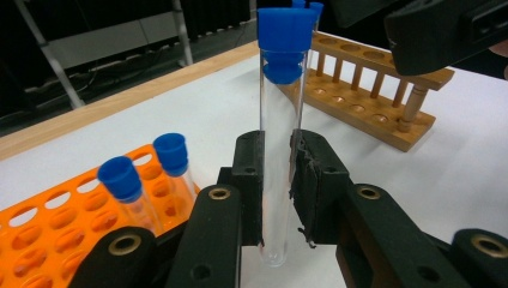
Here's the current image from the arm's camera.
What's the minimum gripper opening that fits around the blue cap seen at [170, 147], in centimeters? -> 1.4 centimeters.
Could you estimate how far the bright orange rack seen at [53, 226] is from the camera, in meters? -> 0.183 meters.
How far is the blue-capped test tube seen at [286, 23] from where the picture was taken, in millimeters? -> 61 millimeters.
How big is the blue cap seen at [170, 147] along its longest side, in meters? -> 0.022 meters.
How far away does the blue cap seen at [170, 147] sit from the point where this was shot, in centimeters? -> 13.0 centimeters.
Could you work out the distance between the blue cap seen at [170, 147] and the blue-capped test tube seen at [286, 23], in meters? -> 0.090 meters.
